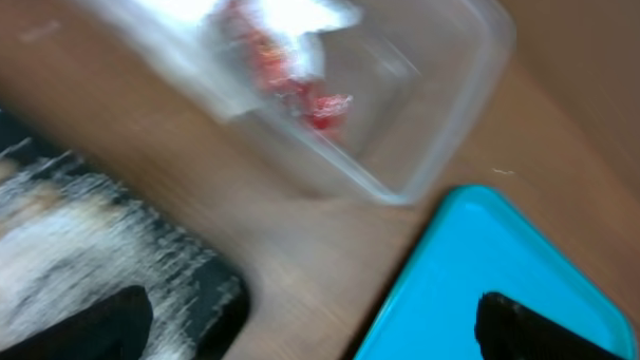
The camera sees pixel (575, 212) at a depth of 41 centimetres.
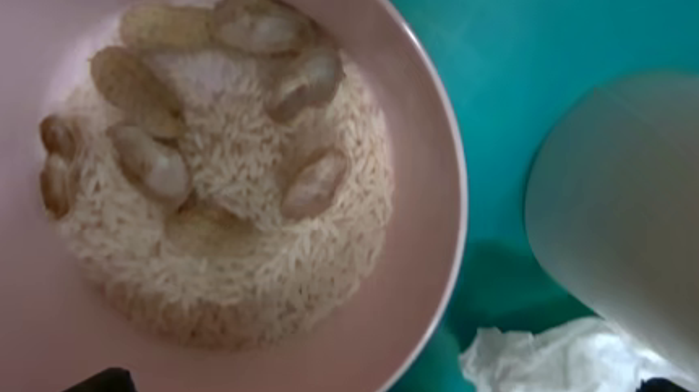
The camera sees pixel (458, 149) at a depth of 10 centimetres.
